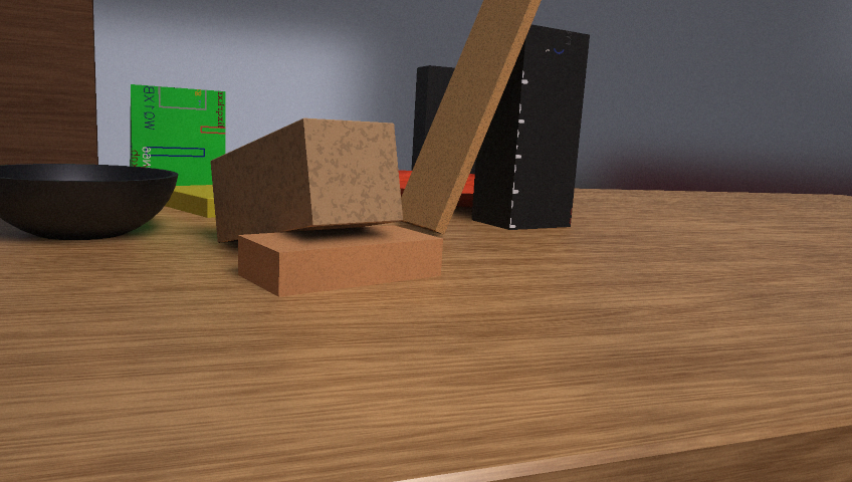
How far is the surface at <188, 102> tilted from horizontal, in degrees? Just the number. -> 90
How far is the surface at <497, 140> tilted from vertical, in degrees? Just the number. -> 0
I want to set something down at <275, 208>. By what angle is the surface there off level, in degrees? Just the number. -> 90
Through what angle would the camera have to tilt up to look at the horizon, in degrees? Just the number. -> 10
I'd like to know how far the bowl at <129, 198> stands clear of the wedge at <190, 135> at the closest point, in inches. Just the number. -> 7.2
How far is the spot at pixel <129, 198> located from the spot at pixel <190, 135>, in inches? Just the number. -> 11.4
